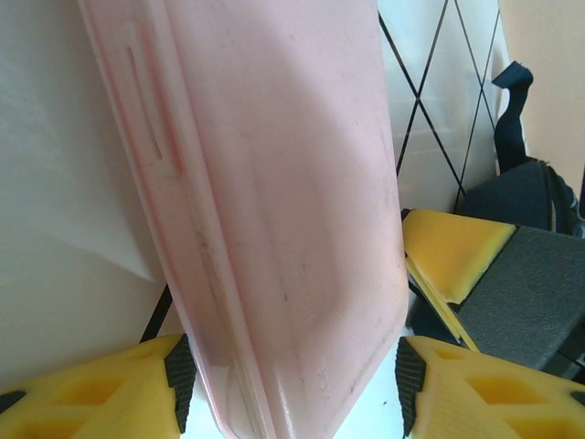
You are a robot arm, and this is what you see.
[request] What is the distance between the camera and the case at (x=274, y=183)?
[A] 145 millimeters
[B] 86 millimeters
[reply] B
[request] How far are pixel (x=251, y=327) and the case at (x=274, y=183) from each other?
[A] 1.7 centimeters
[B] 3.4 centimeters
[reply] B
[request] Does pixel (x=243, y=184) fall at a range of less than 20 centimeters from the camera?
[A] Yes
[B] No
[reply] A
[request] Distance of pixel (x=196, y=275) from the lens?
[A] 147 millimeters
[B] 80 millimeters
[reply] B
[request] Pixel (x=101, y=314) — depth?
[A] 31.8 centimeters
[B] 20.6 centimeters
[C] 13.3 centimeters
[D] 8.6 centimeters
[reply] D
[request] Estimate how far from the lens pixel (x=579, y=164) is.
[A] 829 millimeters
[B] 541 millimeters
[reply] B
